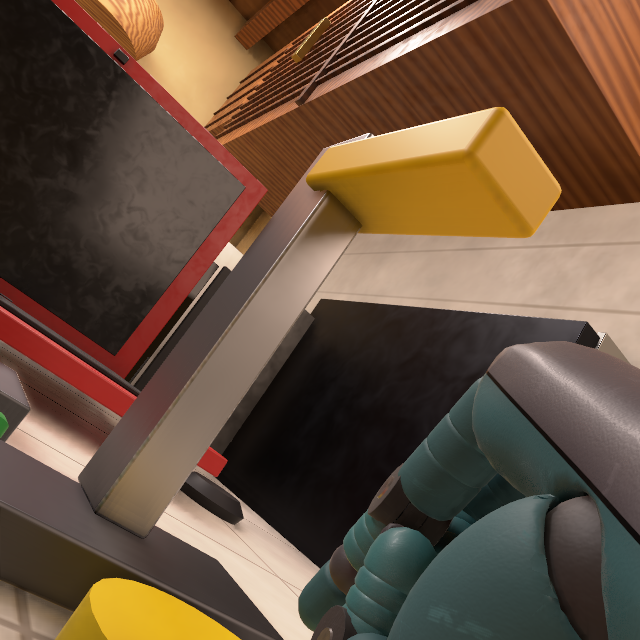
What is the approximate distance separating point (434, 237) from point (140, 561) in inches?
54.35

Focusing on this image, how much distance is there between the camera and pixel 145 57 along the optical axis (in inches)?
122.20

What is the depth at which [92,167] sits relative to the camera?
1.039 m

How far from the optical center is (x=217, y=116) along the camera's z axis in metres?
3.025

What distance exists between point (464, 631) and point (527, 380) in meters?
0.047

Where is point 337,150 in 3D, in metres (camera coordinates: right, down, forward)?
(0.009, -0.086, 0.299)

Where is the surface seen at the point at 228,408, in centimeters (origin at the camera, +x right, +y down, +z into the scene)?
(-4.3, 4.2, 27.9)

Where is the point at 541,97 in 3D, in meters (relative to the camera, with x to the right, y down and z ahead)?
(0.468, -0.470, 1.239)

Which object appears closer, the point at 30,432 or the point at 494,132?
the point at 494,132

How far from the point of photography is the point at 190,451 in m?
0.271

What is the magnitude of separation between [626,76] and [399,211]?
3.829 feet

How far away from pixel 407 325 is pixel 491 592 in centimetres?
106.1

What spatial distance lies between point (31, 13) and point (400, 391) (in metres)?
0.885

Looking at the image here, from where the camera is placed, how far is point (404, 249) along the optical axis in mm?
1595

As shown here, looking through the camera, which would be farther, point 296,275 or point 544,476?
point 296,275

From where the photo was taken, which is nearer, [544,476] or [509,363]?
[544,476]

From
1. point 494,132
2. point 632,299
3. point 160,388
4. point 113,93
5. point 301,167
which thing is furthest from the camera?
point 301,167

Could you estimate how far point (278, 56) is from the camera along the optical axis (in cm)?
278.5

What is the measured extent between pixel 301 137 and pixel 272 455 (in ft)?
3.851

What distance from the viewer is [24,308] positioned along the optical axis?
3.289 feet

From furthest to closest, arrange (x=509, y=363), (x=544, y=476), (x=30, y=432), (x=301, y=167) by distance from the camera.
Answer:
1. (x=301, y=167)
2. (x=30, y=432)
3. (x=509, y=363)
4. (x=544, y=476)

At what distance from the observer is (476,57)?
124.9 cm

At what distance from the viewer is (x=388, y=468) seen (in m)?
0.920
